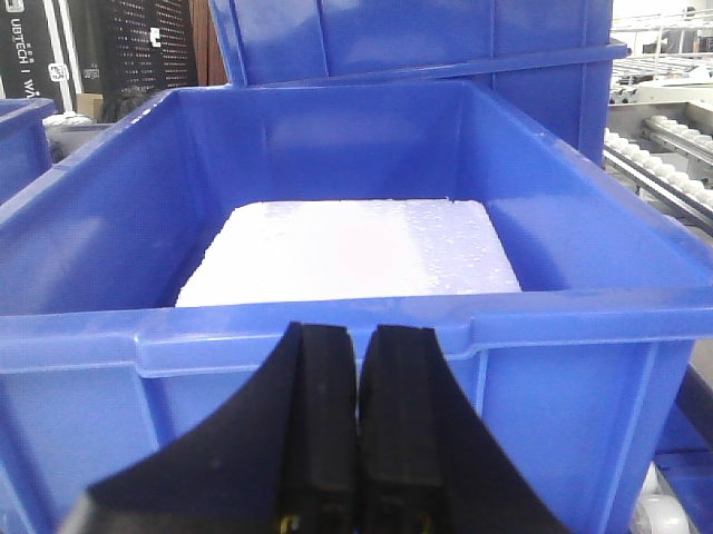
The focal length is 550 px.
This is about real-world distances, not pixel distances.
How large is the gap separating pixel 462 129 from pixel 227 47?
0.905 feet

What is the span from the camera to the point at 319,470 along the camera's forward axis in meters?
0.075

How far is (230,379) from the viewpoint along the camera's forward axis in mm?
219

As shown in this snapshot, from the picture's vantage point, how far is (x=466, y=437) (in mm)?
81

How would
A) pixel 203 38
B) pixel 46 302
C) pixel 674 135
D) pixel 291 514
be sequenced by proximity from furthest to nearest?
pixel 203 38, pixel 674 135, pixel 46 302, pixel 291 514

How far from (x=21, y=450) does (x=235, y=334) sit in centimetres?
12.5

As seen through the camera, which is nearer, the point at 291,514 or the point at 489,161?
the point at 291,514

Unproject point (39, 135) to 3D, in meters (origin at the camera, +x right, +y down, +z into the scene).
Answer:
(-0.382, -0.133, 0.694)

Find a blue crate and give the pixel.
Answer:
[334,139]

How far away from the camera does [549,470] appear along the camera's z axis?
0.256m

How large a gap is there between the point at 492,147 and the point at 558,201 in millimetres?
166

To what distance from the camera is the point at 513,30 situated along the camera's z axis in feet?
2.002

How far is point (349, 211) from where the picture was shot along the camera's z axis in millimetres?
517

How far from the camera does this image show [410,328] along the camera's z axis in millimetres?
112

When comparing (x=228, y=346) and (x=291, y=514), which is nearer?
(x=291, y=514)

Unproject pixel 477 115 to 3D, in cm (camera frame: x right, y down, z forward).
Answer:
(13.3, -12.8, 55.8)

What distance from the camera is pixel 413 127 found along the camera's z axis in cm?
63.2
